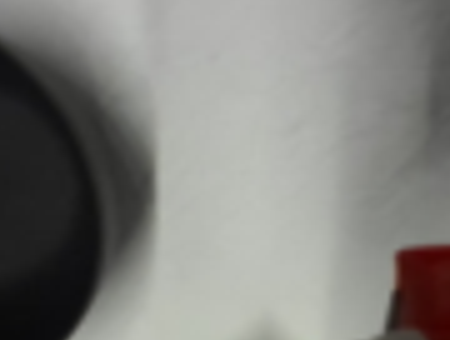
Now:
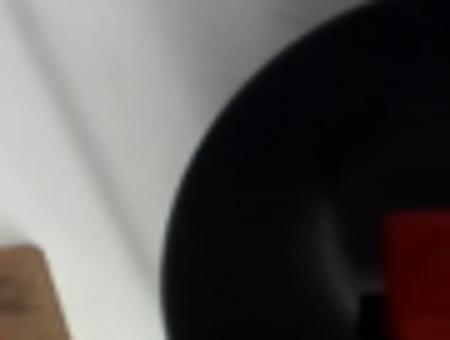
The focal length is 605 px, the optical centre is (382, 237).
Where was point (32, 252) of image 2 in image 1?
out of view
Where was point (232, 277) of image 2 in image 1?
out of view
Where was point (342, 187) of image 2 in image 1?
out of view
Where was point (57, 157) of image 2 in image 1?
out of view
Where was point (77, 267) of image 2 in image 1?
out of view
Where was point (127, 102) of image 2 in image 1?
out of view
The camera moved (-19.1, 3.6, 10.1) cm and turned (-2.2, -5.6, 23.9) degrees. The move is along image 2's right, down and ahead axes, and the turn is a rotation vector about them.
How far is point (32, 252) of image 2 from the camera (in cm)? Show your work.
Same point in image 1: out of view, so can't triangulate
Estimated depth ≈ 22.4 cm
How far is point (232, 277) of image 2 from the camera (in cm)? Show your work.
Same point in image 1: out of view, so can't triangulate
Estimated depth ≈ 19.2 cm
